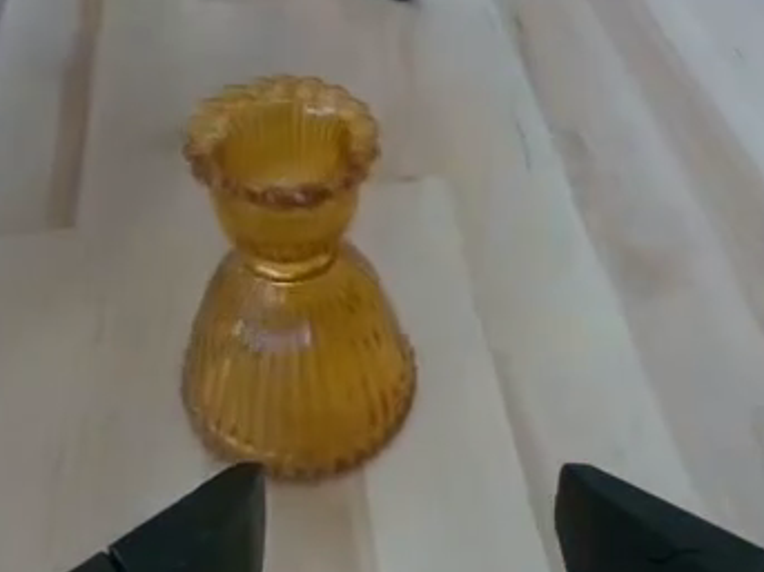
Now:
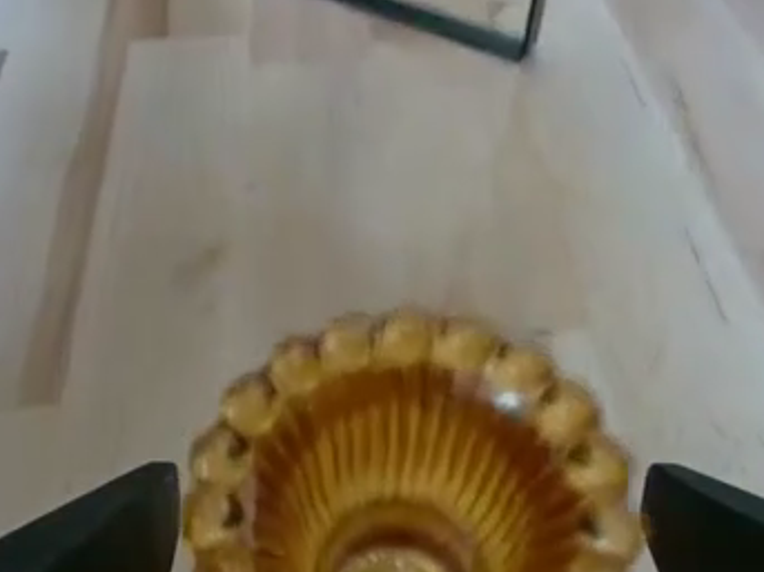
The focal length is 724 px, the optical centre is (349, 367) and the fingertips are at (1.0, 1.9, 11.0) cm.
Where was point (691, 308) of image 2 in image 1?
[512, 163]
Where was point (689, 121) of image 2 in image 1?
[523, 38]
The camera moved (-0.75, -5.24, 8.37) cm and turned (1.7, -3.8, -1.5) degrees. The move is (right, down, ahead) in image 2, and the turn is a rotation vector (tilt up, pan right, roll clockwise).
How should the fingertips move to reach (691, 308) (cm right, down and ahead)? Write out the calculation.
Same point in image 1: (512, 163)
Lens distortion: small
With the camera's turn undone = (512, 163) rotated by (-1.7, 3.8, 1.5) degrees = (567, 188)
Disparity in x = 567 - 691 = -124 px
Pixels from centre = 567 - 349 = 218 px
Depth = (focal length * move right - pixels from centre * move ahead) / disparity = (724 * (-0.75) - 218 * 8.37) / (-124) = (-543 - 1824.66) / (-124) = -2367.66 / (-124) = 19.1 cm
Right of the camera = (x - centre x) * depth / focal length = (691 - 349) * 19.1 / 724 = 9.0 cm
Down from the camera = (y - centre y) * depth / focal length = (308 - 367) * 19.1 / 724 = -1.6 cm
Offset = (right, down, depth) - fingertips = (9.0, -1.6, 19.1) - (1.0, 1.9, 11.0) = (8.0, -3.5, 8.1) cm
Would closing now pinch that exact spot? no
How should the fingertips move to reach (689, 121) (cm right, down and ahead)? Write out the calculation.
Same point in image 1: (523, 38)
Lens distortion: small
With the camera's turn undone = (523, 38) rotated by (-1.7, 3.8, 1.5) degrees = (580, 63)
Disparity in x = 580 - 689 = -109 px
Pixels from centre = 580 - 349 = 231 px
Depth = (focal length * move right - pixels from centre * move ahead) / disparity = (724 * (-0.75) - 231 * 8.37) / (-109) = (-543 - 1933.47) / (-109) = -2476.47 / (-109) = 22.7 cm
Right of the camera: about 10.8 cm
Down from the camera: about -7.8 cm
Offset = (right, down, depth) - fingertips = (10.8, -7.8, 22.7) - (1.0, 1.9, 11.0) = (9.8, -9.7, 11.7) cm
Would closing now pinch that exact spot? no
